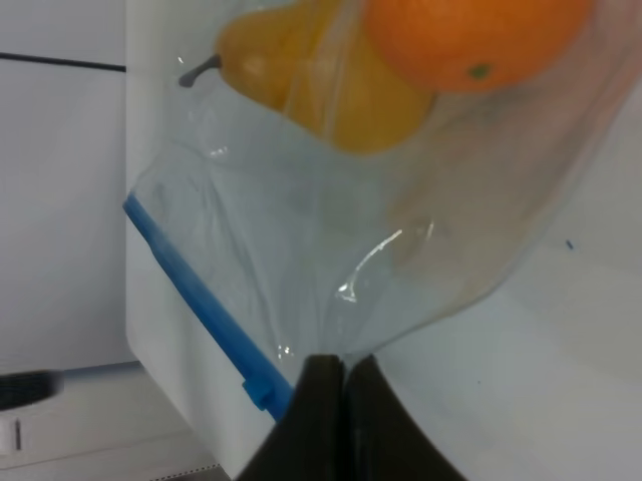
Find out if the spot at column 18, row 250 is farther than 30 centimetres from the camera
Yes.
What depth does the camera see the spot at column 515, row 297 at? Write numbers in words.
Twenty-three centimetres.
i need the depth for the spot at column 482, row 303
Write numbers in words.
Twenty-four centimetres.
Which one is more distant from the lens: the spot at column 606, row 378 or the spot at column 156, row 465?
The spot at column 156, row 465.
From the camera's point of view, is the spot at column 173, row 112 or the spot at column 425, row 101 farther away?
The spot at column 173, row 112.
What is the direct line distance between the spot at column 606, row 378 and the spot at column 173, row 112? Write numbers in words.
Forty-seven centimetres.
